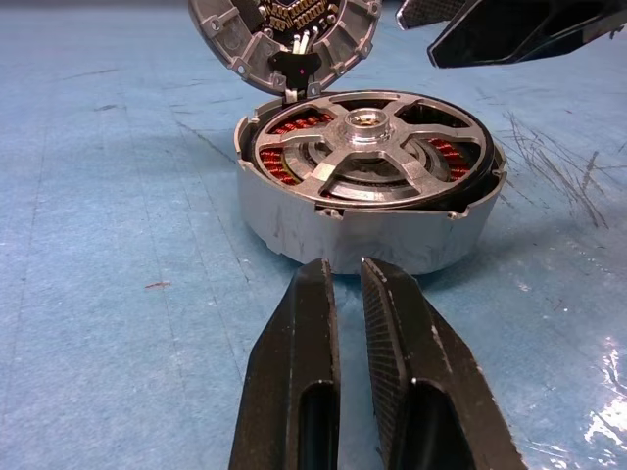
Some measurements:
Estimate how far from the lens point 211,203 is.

15.9 cm, roughly.

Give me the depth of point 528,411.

About 9.8 cm.

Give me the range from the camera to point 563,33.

The depth is 10.4 cm.

